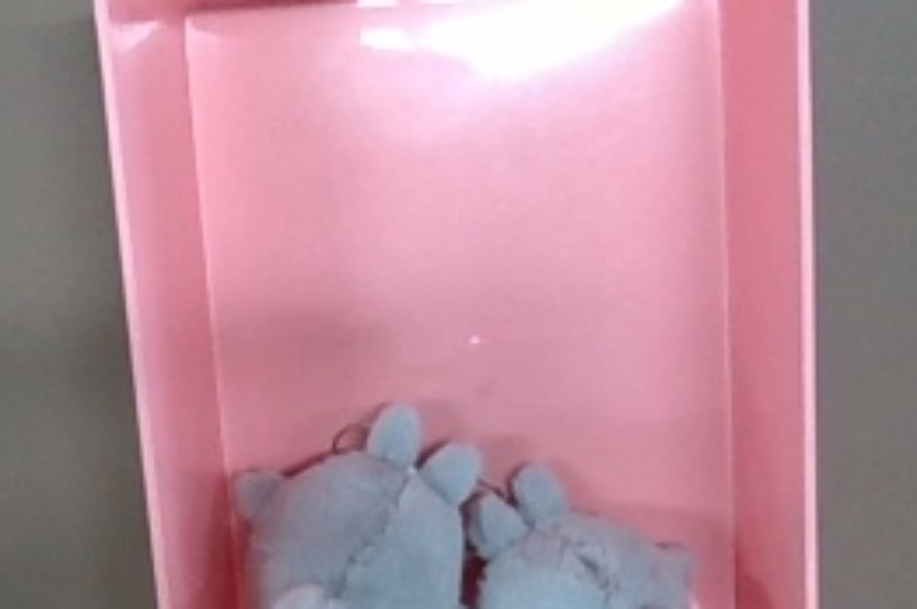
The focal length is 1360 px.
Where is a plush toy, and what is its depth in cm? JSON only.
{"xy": [355, 537], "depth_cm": 53.0}
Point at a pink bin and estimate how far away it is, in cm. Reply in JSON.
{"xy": [481, 180], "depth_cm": 56.5}
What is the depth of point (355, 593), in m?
0.521
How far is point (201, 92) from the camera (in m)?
0.560
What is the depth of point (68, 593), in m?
0.601
